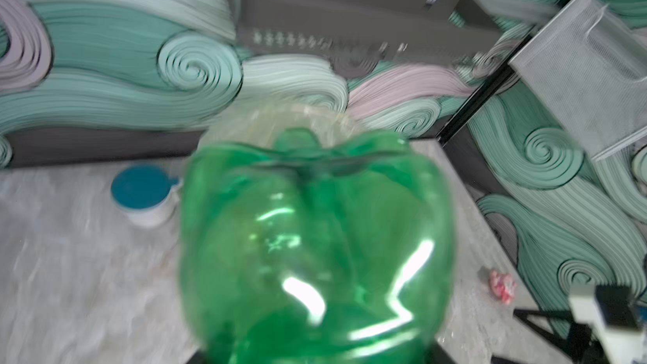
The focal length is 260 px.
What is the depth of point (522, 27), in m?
0.603
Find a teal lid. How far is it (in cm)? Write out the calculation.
Pixel: (140, 187)
Opposite edges: (120, 173), (161, 201)
Size in pixels = √((161 − 120)² + (201 − 173)²) = 50 px
Real size ≈ 8.3 cm
Depth = focal length × real size / size in pixels = 260 × 8.3 / 50 = 43.2 cm
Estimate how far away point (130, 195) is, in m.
0.429
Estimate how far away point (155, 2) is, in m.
0.364
